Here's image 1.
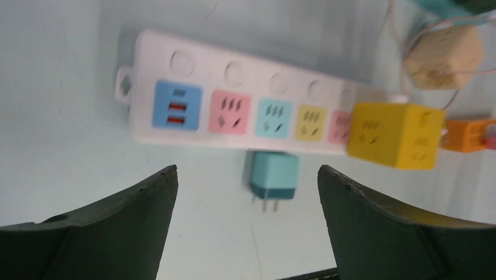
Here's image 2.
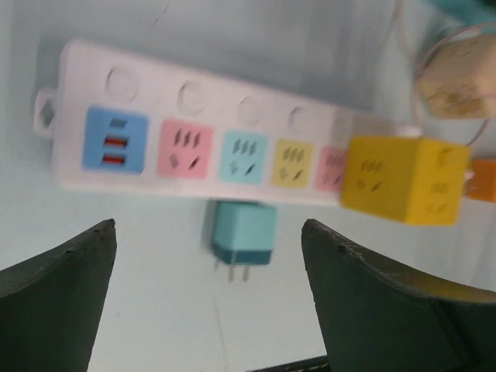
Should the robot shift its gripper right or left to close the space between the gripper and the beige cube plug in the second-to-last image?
right
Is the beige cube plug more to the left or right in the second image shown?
right
